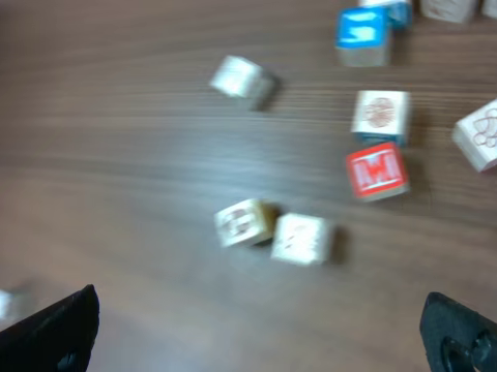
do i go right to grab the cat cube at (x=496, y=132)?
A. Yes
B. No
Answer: A
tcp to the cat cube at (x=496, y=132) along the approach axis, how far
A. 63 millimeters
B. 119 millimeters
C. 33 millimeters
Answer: B
